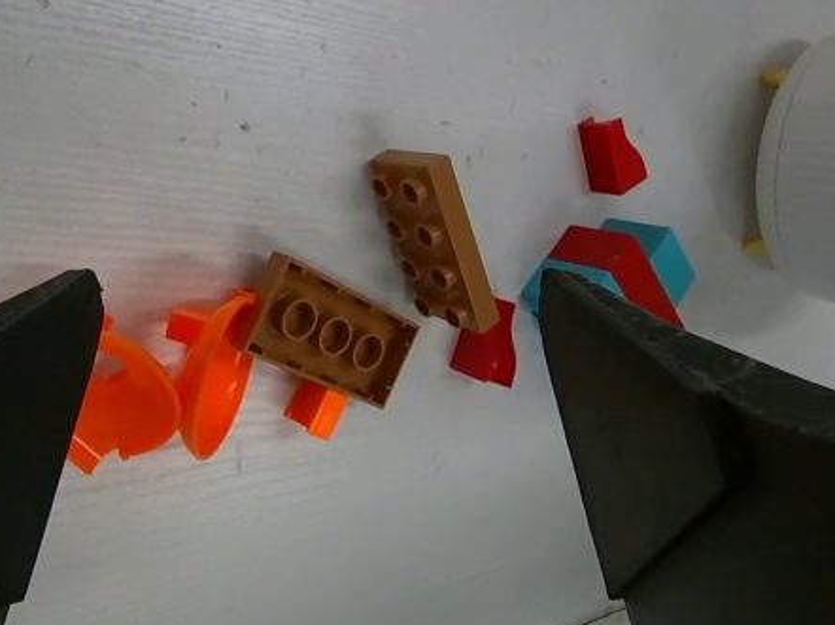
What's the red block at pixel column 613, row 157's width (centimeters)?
2.2 cm

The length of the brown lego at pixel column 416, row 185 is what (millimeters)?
62 mm

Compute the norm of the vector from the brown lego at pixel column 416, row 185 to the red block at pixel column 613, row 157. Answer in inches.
4.5 in

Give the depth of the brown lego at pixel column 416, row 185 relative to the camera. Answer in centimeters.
23.3 cm

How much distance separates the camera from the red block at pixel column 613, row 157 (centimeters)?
30.3 cm

